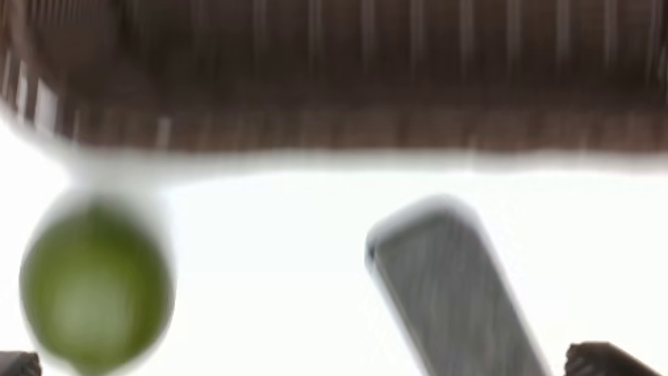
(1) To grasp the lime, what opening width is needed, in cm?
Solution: approx. 6 centimeters
